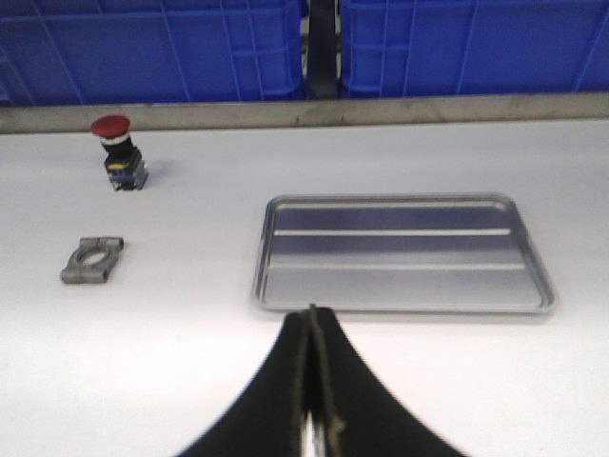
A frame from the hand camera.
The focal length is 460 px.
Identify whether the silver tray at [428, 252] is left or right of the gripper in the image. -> right
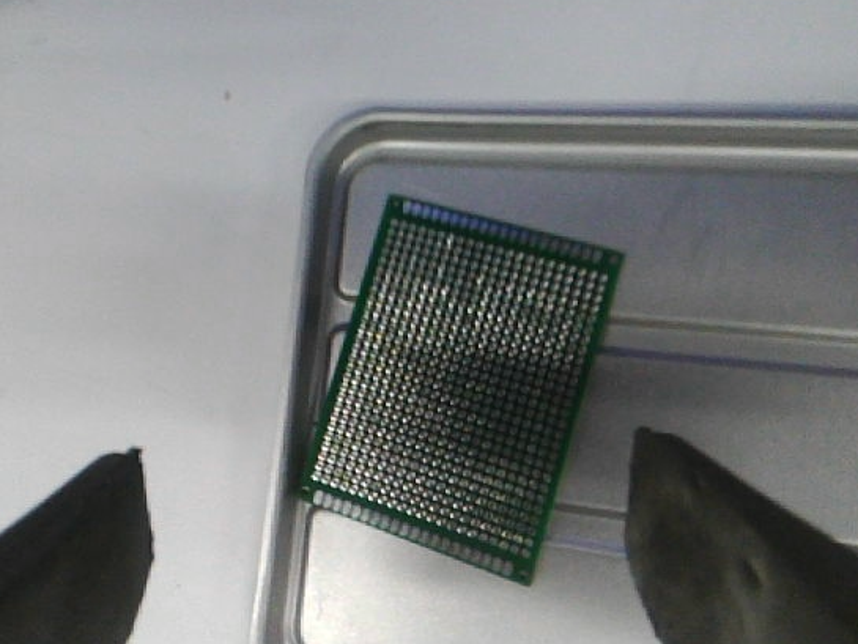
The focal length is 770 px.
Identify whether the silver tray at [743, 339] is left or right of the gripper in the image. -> right
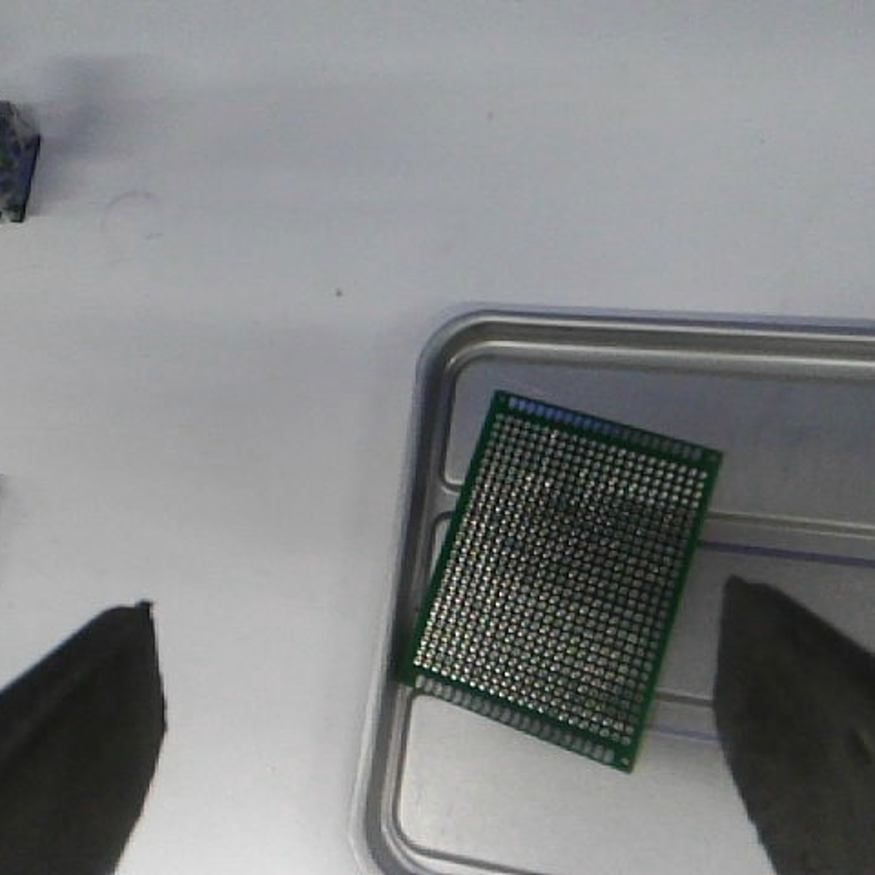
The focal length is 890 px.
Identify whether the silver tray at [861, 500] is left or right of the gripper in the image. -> right
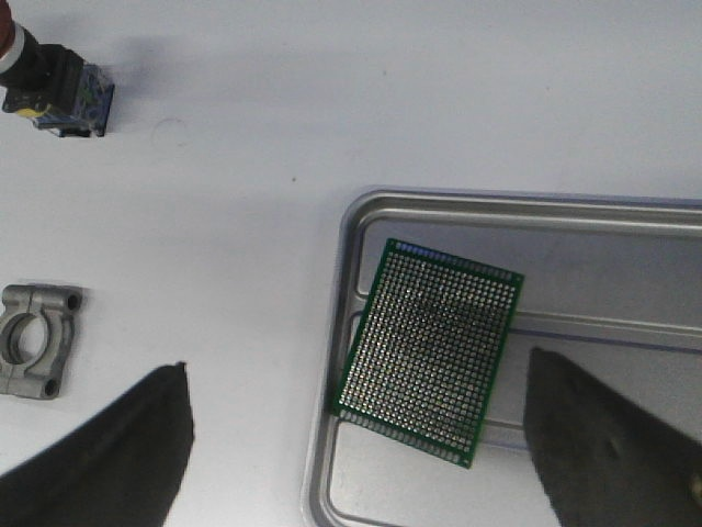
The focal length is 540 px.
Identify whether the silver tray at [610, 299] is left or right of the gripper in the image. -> right
